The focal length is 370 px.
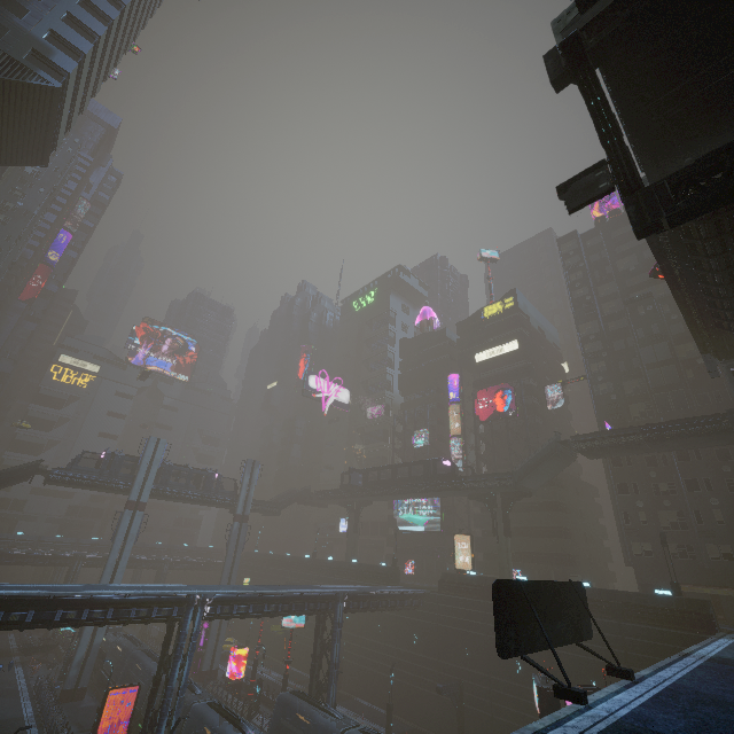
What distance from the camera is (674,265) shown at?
61.0ft

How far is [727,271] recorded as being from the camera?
1652 centimetres

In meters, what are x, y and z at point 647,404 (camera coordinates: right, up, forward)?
(32.95, -4.38, 43.12)

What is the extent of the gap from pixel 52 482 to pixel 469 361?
2347 inches

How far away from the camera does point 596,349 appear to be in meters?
48.1

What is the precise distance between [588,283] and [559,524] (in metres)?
32.8

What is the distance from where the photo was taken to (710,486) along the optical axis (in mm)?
35719

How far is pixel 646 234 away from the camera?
37.6ft

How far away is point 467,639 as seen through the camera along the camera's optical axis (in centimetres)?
3734

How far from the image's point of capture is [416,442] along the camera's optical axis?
63469 millimetres

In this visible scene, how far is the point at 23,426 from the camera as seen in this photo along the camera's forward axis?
58250mm

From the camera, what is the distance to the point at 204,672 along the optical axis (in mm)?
45125

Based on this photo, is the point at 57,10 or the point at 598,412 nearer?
the point at 57,10

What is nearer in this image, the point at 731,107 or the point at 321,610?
the point at 731,107

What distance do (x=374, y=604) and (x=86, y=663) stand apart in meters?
30.8

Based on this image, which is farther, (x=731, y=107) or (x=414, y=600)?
(x=414, y=600)

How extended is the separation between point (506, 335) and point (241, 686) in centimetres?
5877

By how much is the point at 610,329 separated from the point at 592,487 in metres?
24.4

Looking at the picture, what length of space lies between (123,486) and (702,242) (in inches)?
2269

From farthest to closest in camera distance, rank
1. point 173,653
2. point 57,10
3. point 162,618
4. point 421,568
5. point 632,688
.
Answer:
point 421,568 → point 57,10 → point 173,653 → point 162,618 → point 632,688

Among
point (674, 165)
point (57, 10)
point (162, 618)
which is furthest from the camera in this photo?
point (57, 10)

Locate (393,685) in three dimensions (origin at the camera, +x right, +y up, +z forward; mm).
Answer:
(3032, -35799, 41281)

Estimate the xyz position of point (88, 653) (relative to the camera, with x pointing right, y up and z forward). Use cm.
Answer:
(-2953, -3038, 3897)
